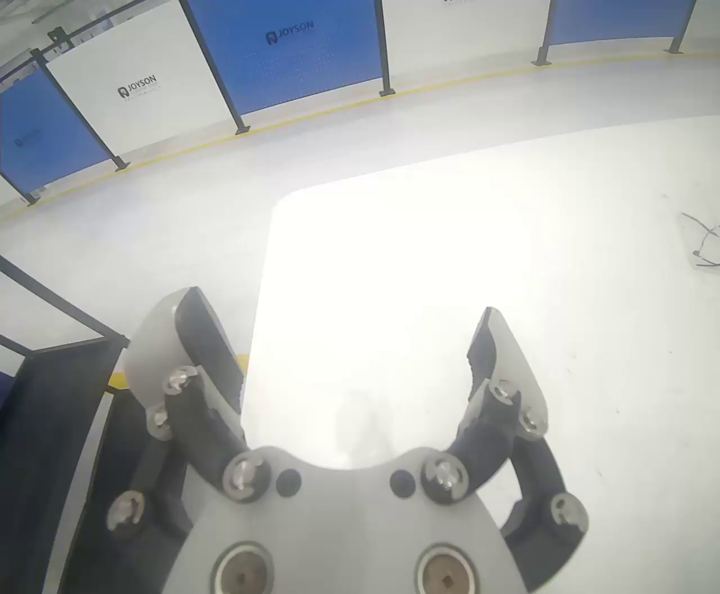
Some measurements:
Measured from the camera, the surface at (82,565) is 25.7 inches away.
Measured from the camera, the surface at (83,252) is 77.2 inches away.
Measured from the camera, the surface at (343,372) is 10.1 inches away.
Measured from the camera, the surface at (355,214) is 15.6 inches away.
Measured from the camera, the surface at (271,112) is 101.4 inches away.
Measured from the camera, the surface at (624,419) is 7.3 inches away.
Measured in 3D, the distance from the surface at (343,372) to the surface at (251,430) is 3.9 inches.
